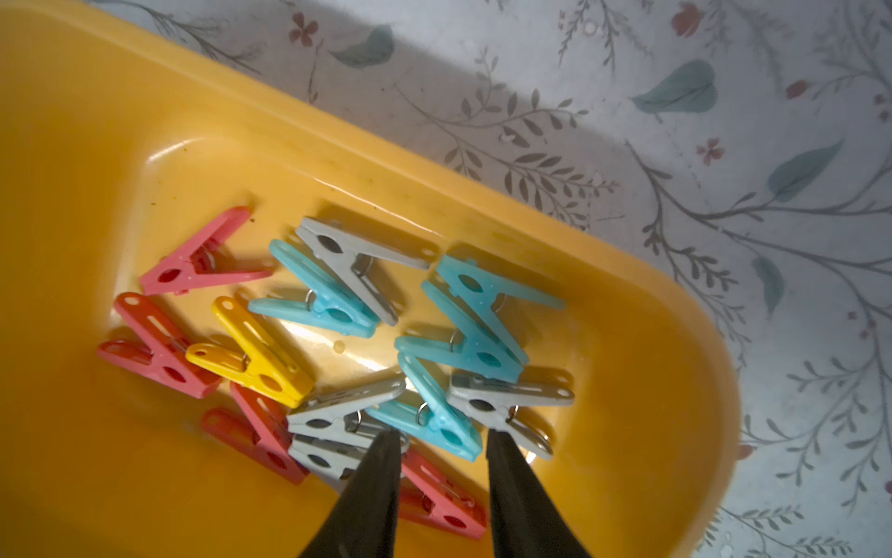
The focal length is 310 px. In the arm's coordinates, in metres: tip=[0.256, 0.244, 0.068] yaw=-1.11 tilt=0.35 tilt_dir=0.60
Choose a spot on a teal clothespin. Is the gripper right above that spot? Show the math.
Teal clothespin: at (435, 421)
Where the gripper would land: (449, 381)
Error right in the picture: about -0.007 m
Error up in the picture: about -0.018 m
Picture right, in the arm's axes = (cos(yaw), sin(yaw)) = (cos(-1.11), sin(-1.11)) = (0.445, -0.896)
Picture up, in the arm's axes = (-sin(yaw), cos(yaw)) = (0.896, 0.445)
Move = error right * picture right + error up * picture up = -0.007 * (0.445, -0.896) + (-0.018) * (0.896, 0.445) = (-0.019, -0.002) m
Target = tip + move = (0.256, 0.244) + (-0.019, -0.002) = (0.237, 0.242) m
Distance to move = sqrt((-0.019)^2 + (-0.002)^2) = 0.019 m
Lined up (within 0.02 m)? 0.019 < 0.02, so yes
